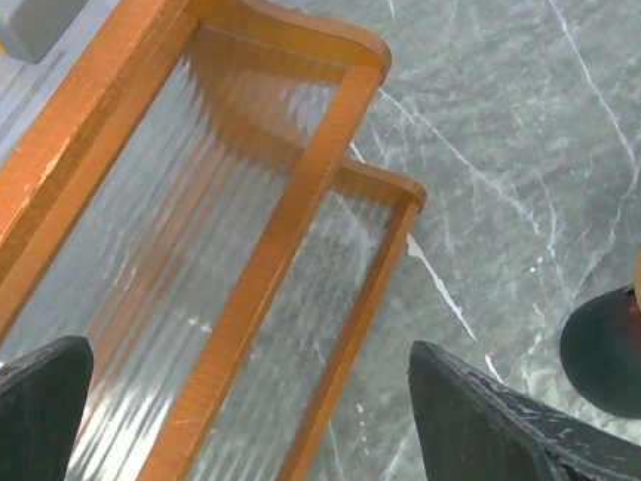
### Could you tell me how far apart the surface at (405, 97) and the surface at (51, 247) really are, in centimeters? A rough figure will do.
Roughly 35 centimeters.

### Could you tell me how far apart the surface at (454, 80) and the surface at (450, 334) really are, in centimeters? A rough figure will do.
Roughly 24 centimeters.

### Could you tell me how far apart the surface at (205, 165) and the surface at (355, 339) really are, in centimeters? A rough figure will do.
Roughly 17 centimeters.

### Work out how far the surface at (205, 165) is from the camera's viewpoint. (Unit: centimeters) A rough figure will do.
34 centimeters.

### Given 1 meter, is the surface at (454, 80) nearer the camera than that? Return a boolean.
true

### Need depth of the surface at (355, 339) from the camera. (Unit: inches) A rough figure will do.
The surface at (355, 339) sits about 16 inches away.

